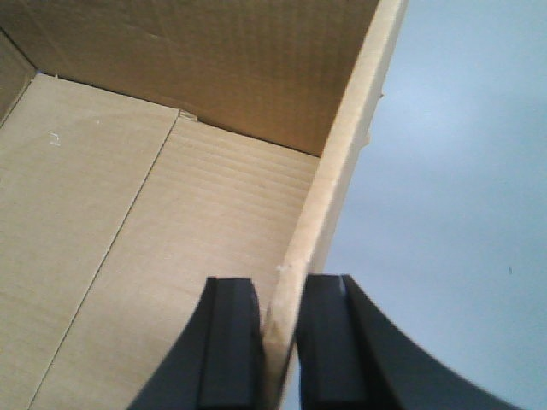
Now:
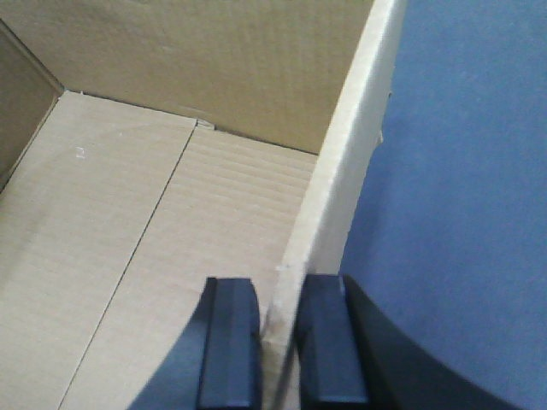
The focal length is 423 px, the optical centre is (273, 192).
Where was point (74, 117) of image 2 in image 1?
[46, 100]
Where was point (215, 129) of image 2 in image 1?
[198, 121]
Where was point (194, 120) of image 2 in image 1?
[176, 110]
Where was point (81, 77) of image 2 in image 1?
[55, 58]
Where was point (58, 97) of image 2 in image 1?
[31, 80]
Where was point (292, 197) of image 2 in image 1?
[277, 195]
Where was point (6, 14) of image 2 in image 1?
out of view
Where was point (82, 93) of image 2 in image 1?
[57, 77]
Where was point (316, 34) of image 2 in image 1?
[315, 32]
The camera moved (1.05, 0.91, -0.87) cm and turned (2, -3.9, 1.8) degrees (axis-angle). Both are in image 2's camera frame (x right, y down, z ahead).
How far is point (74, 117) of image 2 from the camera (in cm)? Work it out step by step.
Match in image 1: (46, 100)
Lens distortion: small
With the camera's turn undone = (46, 100) rotated by (-2, 3.9, -1.8) degrees = (81, 125)
Disparity in y = 125 - 117 = 8 px, too small to triangulate
Estimated depth ≈ 39.3 cm
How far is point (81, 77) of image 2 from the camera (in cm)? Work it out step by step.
Match in image 1: (55, 58)
Lens distortion: small
With the camera's turn undone = (55, 58) rotated by (-2, 3.9, -1.8) degrees = (89, 84)
Disparity in x = 89 - 81 = 8 px, too small to triangulate
Estimated depth ≈ 36.7 cm
